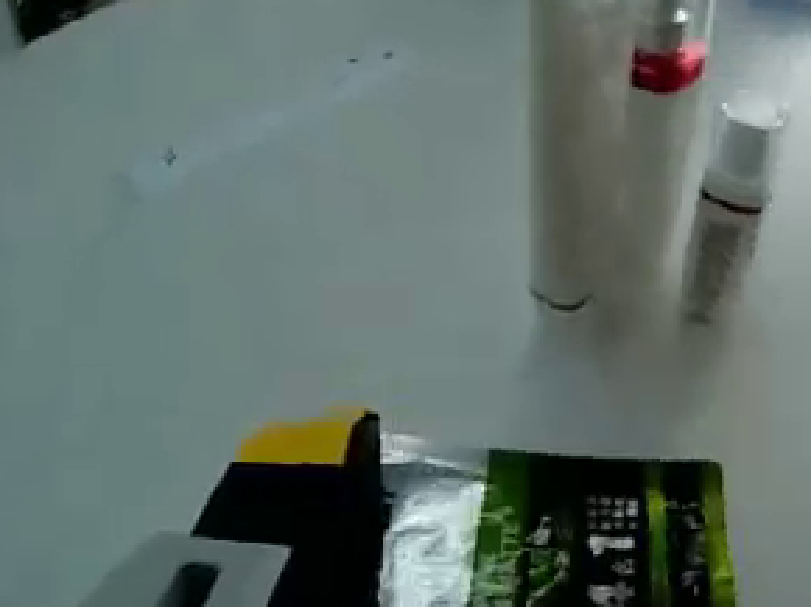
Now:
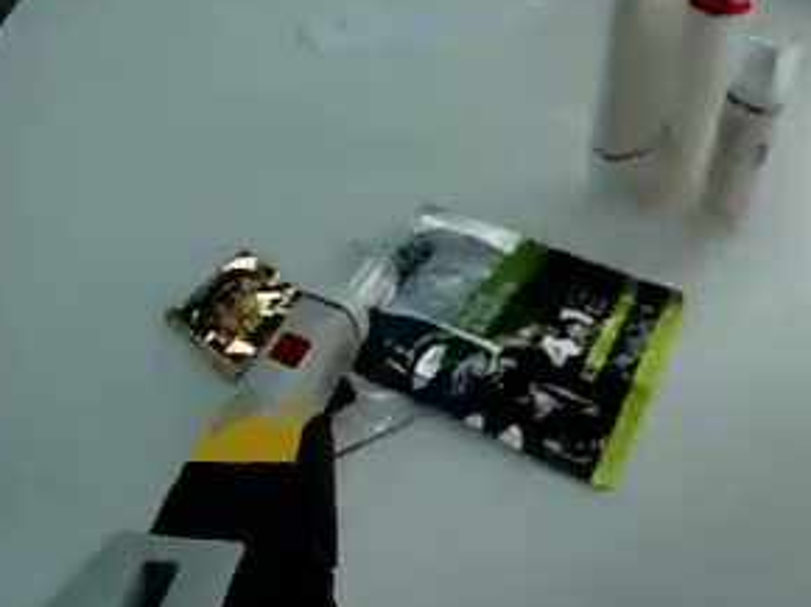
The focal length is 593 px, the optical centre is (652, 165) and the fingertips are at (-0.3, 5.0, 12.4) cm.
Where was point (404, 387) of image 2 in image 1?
out of view
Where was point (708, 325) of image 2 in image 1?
[758, 487]
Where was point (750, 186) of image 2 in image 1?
[742, 283]
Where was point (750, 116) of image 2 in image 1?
[738, 217]
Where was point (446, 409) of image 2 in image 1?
out of view
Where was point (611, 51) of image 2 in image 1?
[541, 167]
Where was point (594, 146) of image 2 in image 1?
[537, 293]
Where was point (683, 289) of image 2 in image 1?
[713, 455]
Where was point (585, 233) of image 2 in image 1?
[555, 412]
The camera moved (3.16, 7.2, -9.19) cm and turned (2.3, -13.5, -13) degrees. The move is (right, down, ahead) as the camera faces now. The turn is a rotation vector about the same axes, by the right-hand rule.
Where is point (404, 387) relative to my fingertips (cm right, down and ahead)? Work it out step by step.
Match in image 1: out of view, so can't triangulate
Depth by eye ≈ 22.3 cm
Right of the camera ≈ -10.5 cm
Down from the camera ≈ 9.4 cm
Offset = (right, down, depth) − fingertips = (-10.5, 9.4, 22.3) − (-0.3, 5.0, 12.4) = (-10.2, 4.4, 9.9) cm
Between the fingers? no
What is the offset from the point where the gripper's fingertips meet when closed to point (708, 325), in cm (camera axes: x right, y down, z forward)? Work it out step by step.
Match in image 1: (758, 487)
Lens distortion: too large to triangulate
Depth by eye ≈ 29.1 cm
Right of the camera ≈ 2.9 cm
Down from the camera ≈ 8.1 cm
Offset = (right, down, depth) − fingertips = (2.9, 8.1, 29.1) − (-0.3, 5.0, 12.4) = (3.2, 3.1, 16.7) cm
Between the fingers? no
